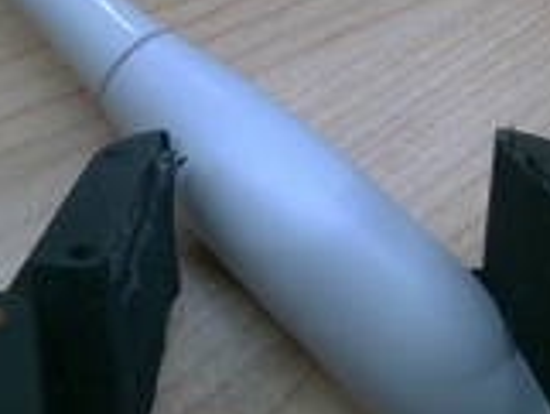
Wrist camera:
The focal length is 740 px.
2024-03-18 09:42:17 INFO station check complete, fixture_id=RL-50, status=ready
Estimate, in the real 3D scene, the distance from point <244, 217> to point <452, 285>. Measure in centimetres.
=> 2.7 cm
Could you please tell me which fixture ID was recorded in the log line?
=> The recorded fixture ID is RL-50.
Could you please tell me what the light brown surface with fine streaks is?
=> A wood-grain surface
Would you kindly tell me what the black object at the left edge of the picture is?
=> A gripper finger
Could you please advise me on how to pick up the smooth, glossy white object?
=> Hold it gently but firmly across its rounded body, as it could roll or slip.
